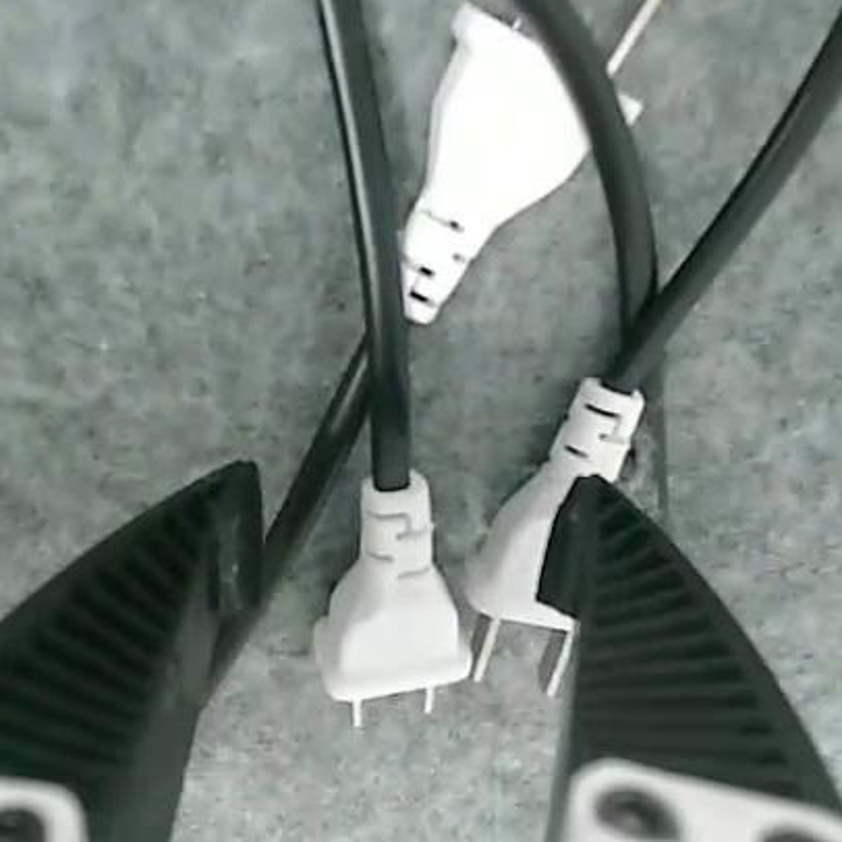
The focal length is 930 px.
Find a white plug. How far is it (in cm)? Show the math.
Pixel: (390, 635)
Edge pixels: (325, 615), (444, 584)
Span in the image = sqrt((444 - 325)^2 + (615 - 584)^2) = 123 px
Actual span: about 2.2 cm
Depth = focal length * actual span / span in the image = 930 * 2.2 / 123 = 16.6 cm
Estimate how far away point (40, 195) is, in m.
0.13
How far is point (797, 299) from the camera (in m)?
0.16
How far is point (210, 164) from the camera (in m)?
0.13
